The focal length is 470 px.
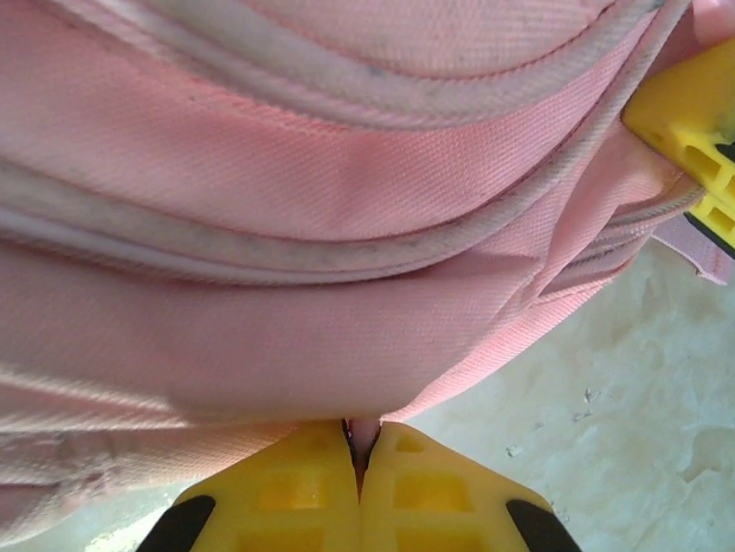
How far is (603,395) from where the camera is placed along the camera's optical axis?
21.1 cm

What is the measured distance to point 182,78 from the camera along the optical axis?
6.1 cm

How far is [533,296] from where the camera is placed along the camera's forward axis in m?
0.109

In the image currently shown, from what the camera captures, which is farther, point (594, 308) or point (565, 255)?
point (594, 308)

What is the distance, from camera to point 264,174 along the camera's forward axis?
0.070 meters

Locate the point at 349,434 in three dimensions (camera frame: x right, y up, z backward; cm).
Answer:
(-0.3, -2.9, -8.4)

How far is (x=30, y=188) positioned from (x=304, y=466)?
0.177 feet

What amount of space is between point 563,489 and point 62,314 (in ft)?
0.689

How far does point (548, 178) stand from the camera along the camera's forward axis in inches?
3.69

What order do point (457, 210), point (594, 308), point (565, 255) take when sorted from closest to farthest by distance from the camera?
point (457, 210), point (565, 255), point (594, 308)

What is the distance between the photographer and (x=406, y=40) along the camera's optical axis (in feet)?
0.221

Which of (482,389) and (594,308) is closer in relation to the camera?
(482,389)

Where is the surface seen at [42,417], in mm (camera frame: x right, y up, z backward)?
(-50, -22, -70)

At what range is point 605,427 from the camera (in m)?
0.213

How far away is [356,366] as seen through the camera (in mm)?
83

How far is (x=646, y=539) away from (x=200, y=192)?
27.3 centimetres

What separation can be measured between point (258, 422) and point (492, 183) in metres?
0.062

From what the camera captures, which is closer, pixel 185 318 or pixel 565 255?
pixel 185 318

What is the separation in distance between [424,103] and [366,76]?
11mm

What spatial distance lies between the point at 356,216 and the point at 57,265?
46mm

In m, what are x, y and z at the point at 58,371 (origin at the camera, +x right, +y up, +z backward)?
(-0.045, -0.014, -0.066)

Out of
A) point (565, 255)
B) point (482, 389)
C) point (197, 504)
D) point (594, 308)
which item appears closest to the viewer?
point (197, 504)

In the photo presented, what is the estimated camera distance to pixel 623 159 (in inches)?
4.82
